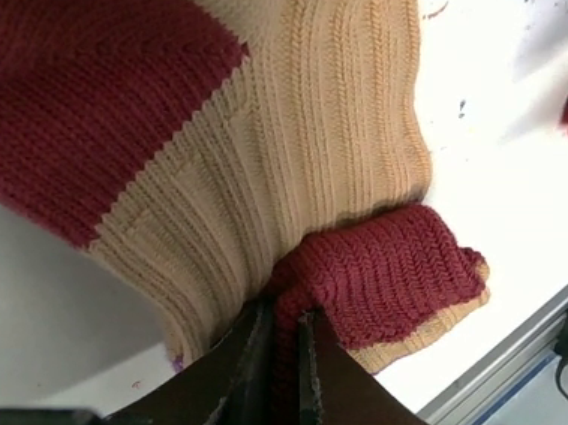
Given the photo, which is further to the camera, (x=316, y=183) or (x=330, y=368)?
(x=316, y=183)

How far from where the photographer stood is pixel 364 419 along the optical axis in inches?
2.98

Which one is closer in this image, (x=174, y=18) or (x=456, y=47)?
(x=174, y=18)

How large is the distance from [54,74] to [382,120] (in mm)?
73

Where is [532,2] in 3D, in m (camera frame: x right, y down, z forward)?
(0.069, -0.058, 0.162)

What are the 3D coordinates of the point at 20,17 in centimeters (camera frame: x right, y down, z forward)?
(-3.4, -2.5, 7.8)

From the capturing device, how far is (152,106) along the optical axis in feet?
0.315

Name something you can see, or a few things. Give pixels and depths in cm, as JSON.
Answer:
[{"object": "tan sock", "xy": [343, 62], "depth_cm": 12.1}]

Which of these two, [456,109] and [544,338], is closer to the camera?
[456,109]

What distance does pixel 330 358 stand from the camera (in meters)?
0.102

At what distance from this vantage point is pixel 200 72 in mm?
99

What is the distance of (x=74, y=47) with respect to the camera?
3.39 inches

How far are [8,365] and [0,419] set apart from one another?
3.69 inches

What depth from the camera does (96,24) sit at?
0.085 metres

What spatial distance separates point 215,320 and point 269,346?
1.7 centimetres

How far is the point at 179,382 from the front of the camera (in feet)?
0.300

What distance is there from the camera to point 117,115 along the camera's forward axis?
0.093m

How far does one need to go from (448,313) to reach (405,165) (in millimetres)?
41
